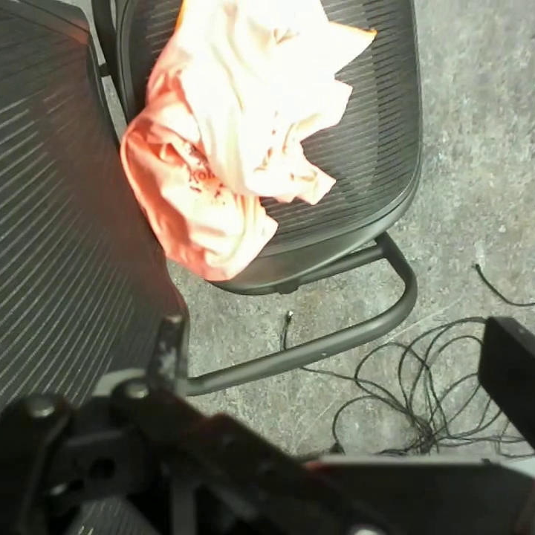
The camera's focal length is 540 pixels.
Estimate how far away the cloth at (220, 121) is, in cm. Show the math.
True size ≈ 24.8 cm
Edges: (147, 89), (305, 158)
Apparent size = sqrt((305 - 147)^2 + (158 - 89)^2) = 172 px
Distance = focal length * true size / apparent size = 540 * 24.8 / 172 = 77.9 cm
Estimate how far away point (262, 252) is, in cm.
87.9
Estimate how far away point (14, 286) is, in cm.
43.7
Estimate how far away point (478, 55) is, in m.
1.27
